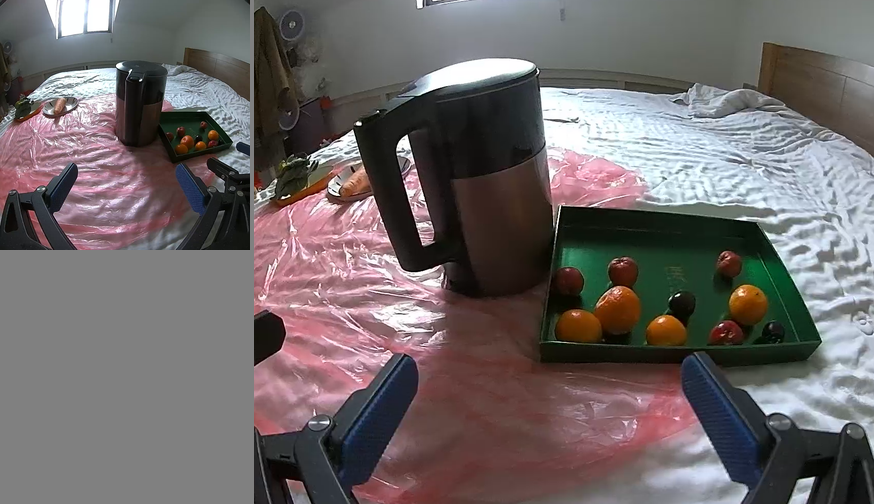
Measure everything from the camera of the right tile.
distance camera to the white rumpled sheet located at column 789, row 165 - 690 millimeters
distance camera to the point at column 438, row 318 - 289 millimeters
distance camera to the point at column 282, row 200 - 477 millimeters
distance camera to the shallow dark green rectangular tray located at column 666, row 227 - 421 millimeters
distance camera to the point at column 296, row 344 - 221 millimeters
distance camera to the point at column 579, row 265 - 367 millimeters
